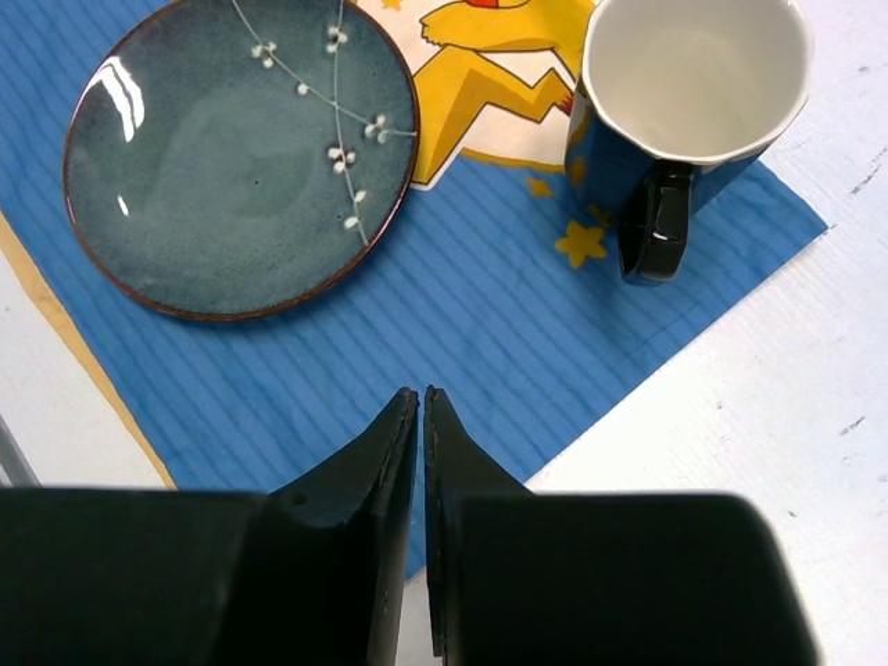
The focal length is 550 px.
<question>in the photo, which way should the gripper shift sideways to get out of the way of the placemat @ x=491, y=297?</question>
<answer>left</answer>
<question>which is further from the gripper's fingertips, the plate @ x=242, y=144 or the mug? give the object's name.</question>
<answer>the plate</answer>
<question>I need the image direction: is the placemat @ x=491, y=297 up or down from the mug in this shot?</question>
<answer>down</answer>
